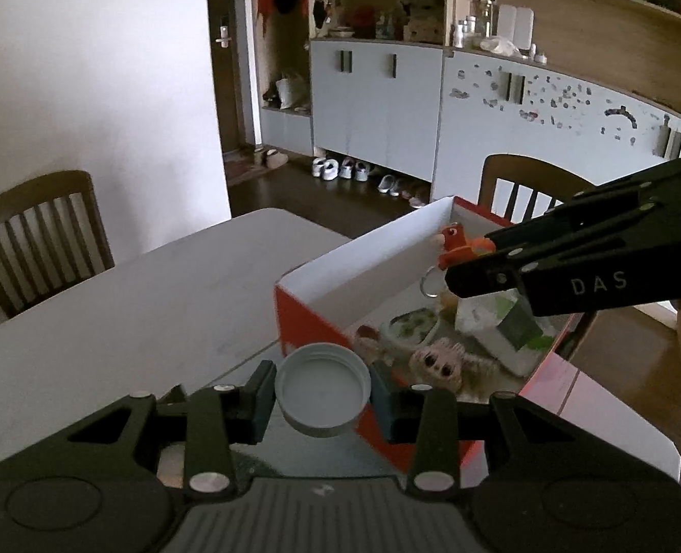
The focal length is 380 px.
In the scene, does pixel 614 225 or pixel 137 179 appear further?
pixel 137 179

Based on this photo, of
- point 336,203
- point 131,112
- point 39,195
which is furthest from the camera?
point 336,203

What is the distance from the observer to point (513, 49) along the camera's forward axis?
1583 mm

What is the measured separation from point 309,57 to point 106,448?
2.696m

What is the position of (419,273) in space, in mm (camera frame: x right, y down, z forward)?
(103, -4, 494)

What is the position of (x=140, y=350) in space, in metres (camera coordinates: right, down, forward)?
(-0.232, 0.086, 0.397)

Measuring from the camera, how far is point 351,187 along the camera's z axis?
8.347 feet

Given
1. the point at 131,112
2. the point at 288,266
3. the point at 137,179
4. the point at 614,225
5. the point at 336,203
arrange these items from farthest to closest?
the point at 336,203
the point at 137,179
the point at 131,112
the point at 288,266
the point at 614,225

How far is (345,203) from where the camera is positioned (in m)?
2.362

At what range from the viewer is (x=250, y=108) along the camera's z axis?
2.862 metres

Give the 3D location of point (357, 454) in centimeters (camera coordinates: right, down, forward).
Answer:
(1.6, 15.6, 31.2)

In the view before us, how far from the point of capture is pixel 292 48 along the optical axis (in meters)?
2.609

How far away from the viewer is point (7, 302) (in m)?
0.842

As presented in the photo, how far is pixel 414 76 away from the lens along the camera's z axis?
1.885 meters

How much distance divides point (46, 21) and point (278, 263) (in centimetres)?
99.5

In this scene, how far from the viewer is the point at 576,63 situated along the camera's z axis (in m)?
1.483

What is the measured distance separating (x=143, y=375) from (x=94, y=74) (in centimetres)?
98.0

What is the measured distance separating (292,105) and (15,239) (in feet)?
7.696

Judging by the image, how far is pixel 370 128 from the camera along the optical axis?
225.8cm

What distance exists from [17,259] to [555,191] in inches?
59.56

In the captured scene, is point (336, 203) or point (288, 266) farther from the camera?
point (336, 203)

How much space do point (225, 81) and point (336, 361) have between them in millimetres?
3161

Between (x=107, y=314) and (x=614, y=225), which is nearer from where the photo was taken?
(x=614, y=225)
